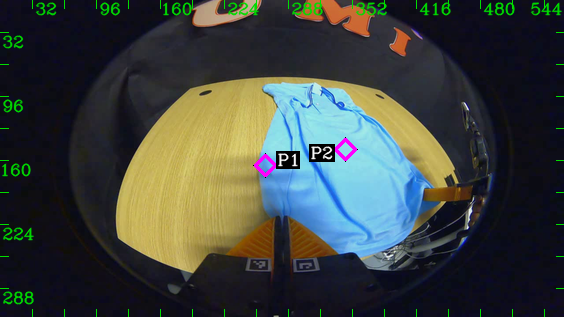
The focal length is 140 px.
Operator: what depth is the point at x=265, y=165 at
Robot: approximately 24.4 cm
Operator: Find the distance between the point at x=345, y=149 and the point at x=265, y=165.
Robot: approximately 16.6 cm
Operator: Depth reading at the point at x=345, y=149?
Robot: approximately 27.1 cm
